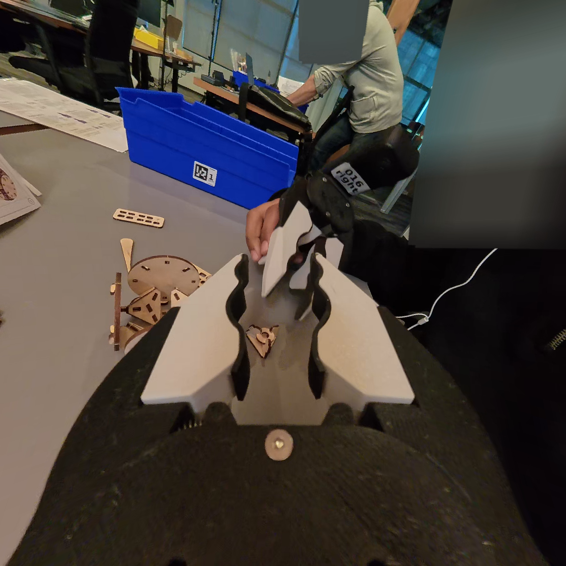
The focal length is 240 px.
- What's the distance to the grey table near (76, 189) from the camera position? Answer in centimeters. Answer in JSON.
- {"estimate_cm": 30.6}
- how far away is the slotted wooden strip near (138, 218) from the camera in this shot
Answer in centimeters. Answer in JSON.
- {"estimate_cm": 30.5}
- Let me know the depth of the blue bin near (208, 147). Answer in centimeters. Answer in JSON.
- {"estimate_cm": 38.3}
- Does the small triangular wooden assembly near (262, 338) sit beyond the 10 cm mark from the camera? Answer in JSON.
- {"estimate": true}
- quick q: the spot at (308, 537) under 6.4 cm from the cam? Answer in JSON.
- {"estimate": true}
